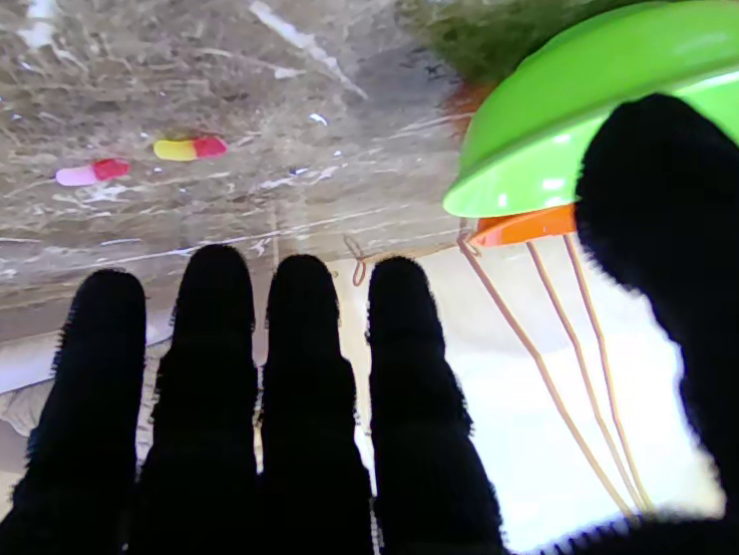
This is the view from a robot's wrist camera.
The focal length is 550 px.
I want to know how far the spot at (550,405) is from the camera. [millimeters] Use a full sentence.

The camera sees the spot at (550,405) at a depth of 687 mm.

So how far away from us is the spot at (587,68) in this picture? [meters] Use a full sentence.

The spot at (587,68) is at a depth of 0.185 m.

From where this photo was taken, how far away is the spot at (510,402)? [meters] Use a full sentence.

Measured from the camera, the spot at (510,402) is 0.668 m away.

